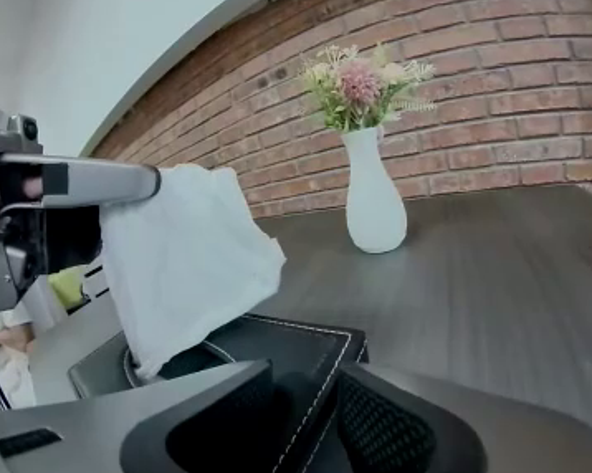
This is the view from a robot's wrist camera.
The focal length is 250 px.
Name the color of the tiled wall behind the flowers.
It's reddish-brown brick, not tile.
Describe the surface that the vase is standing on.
The vase stands on a dark tabletop with a wood-grain look.
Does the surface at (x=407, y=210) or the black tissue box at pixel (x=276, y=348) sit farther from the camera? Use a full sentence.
When the surface at (x=407, y=210) and the black tissue box at pixel (x=276, y=348) are compared by camera distance, the farther is the surface at (x=407, y=210).
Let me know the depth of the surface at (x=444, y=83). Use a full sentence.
In this image, the depth of the surface at (x=444, y=83) is roughly 49.0 centimeters.
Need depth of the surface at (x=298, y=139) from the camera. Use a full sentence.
The camera sees the surface at (x=298, y=139) at a depth of 73.9 centimeters.
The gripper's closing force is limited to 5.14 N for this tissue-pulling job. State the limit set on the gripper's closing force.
The gripper's closing force is limited to 5.14 N.
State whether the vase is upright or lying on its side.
Upright
